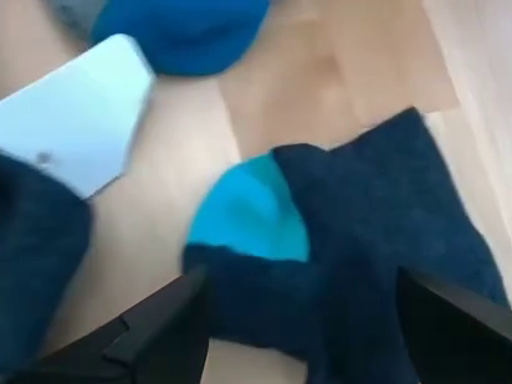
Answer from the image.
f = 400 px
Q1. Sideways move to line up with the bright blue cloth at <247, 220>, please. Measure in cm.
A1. Just about 1.8 centimeters left.

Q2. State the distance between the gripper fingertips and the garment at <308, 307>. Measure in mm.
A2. About 27 millimeters straight-line.

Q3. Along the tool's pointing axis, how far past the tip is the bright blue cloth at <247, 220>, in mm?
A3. Approx. 34 millimeters.

